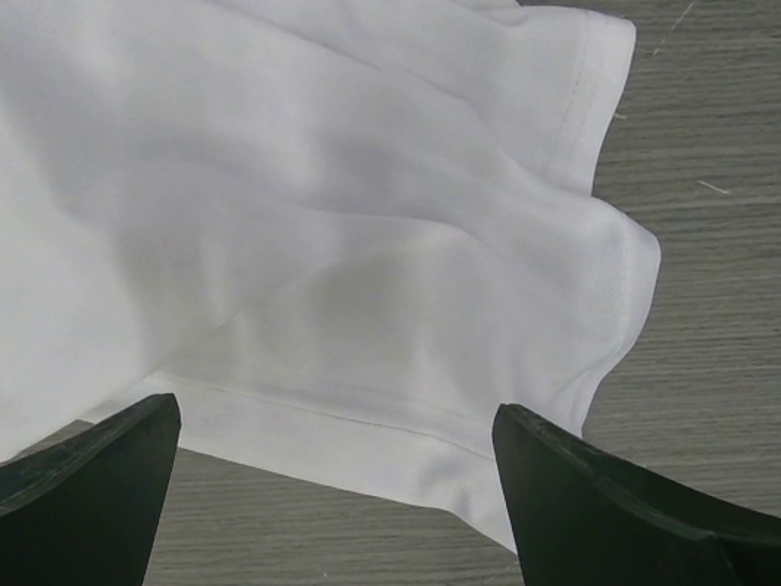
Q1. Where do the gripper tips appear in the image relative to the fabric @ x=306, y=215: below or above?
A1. below

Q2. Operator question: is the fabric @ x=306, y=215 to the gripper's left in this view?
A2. yes

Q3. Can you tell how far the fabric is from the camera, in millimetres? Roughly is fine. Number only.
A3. 213

